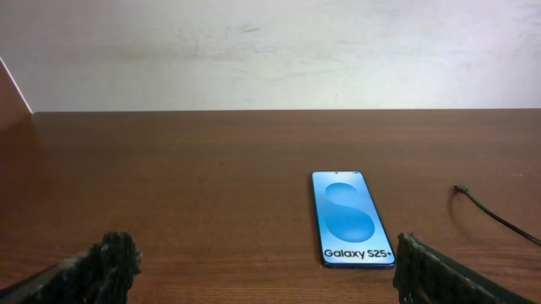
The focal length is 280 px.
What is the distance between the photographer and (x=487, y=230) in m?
0.317

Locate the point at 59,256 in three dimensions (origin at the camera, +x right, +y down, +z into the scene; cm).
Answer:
(-23.1, 11.3, 29.7)

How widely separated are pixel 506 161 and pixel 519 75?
0.885 ft

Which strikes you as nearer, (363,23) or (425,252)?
(425,252)

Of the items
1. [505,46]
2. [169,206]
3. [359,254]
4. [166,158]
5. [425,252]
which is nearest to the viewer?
[425,252]

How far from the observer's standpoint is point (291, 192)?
38.2 cm

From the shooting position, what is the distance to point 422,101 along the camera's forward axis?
60.9cm

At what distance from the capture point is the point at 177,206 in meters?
0.362

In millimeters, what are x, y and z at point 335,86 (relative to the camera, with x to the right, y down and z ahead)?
(139, -144, 595)

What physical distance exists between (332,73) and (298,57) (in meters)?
0.080

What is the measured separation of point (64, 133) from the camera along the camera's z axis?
54.4cm

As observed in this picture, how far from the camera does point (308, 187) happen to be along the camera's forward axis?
0.392 meters

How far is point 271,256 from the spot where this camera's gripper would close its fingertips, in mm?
213

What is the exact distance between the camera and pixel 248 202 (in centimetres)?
36.6

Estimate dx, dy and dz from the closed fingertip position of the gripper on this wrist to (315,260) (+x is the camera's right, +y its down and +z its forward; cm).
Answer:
(4.8, 8.0, 19.3)

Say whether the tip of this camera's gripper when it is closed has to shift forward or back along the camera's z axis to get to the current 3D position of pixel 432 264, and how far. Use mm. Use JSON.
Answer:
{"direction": "back", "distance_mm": 19}

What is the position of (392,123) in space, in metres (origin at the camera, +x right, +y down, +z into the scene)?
(0.248, -0.059, 0.557)

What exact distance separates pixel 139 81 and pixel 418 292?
2.100 ft

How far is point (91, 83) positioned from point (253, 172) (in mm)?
447

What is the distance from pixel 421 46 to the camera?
1.799 feet

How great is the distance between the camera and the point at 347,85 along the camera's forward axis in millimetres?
593

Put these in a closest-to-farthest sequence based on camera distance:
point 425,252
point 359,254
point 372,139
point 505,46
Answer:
point 425,252, point 359,254, point 372,139, point 505,46

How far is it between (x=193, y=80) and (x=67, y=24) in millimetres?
261

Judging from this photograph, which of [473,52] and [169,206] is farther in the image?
[473,52]

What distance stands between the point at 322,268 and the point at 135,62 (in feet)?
1.783

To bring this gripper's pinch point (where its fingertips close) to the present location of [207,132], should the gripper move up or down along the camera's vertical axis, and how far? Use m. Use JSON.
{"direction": "up", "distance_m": 0.074}
